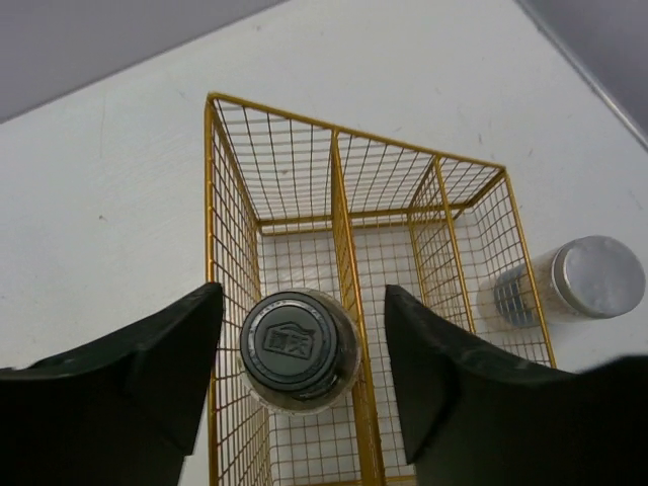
is the silver lid at x=599, y=277 on the gripper's right side
Reply YES or NO.
Answer:
YES
Along the gripper's forward direction, how far do the fingertips have left to the silver lid at x=599, y=277?
Answer:
about 7.5cm
State the lateral offset of the basket at x=366, y=237 with respect to the gripper tips.
Answer:
5.8cm to the right
9cm forward along the gripper axis — would that still leave it short of the basket at x=366, y=237? Reply YES or NO.
Answer:
YES
fingertips—the cap at x=289, y=333 distance?
Answer:
about 2.8cm
